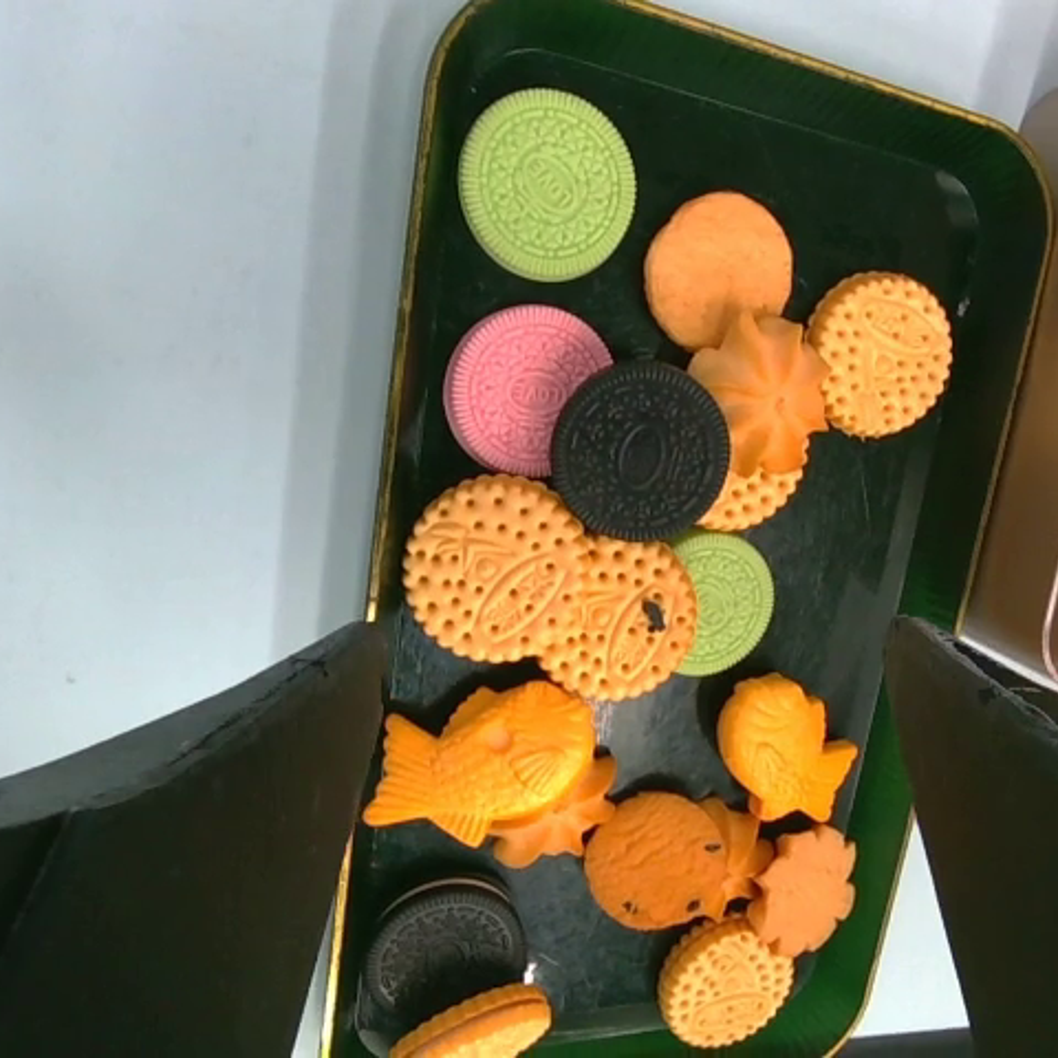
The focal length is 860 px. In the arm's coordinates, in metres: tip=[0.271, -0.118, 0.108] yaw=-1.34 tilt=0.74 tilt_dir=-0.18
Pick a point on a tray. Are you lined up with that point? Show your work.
Tray: at (882, 177)
Where the gripper would land if lowered straight down: (531, 547)
Offset right in the image ≈ 0.113 m
Offset up in the image ≈ 0.099 m
Image right, in the arm's axes = (cos(yaw), sin(yaw)) = (cos(-1.34), sin(-1.34)) = (0.229, -0.973)
Image up, in the arm's axes = (-sin(yaw), cos(yaw)) = (0.973, 0.229)
Move = offset right × image right + offset up × image up = 0.113 × (0.229, -0.973) + 0.099 × (0.973, 0.229) = (0.122, -0.087) m
Target = tip + move = (0.271, -0.118) + (0.122, -0.087) = (0.393, -0.205) m
Length of the move = √(0.122² + (-0.087)²) = 0.150 m
Lined up (within 0.02 m)? 0.150 ≥ 0.02, so no
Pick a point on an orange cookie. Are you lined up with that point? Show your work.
Orange cookie: at (719, 258)
Where the gripper would land if lowered straight down: (531, 547)
Offset right in the image ≈ 0.056 m
Offset up in the image ≈ 0.073 m
Image right, in the arm's axes = (cos(yaw), sin(yaw)) = (cos(-1.34), sin(-1.34)) = (0.229, -0.973)
Image up, in the arm's axes = (-sin(yaw), cos(yaw)) = (0.973, 0.229)
Move = offset right × image right + offset up × image up = 0.056 × (0.229, -0.973) + 0.073 × (0.973, 0.229) = (0.084, -0.038) m
Target = tip + move = (0.271, -0.118) + (0.084, -0.038) = (0.355, -0.156) m
Length of the move = √(0.084² + (-0.038)²) = 0.092 m
Lined up (within 0.02 m)? 0.092 ≥ 0.02, so no
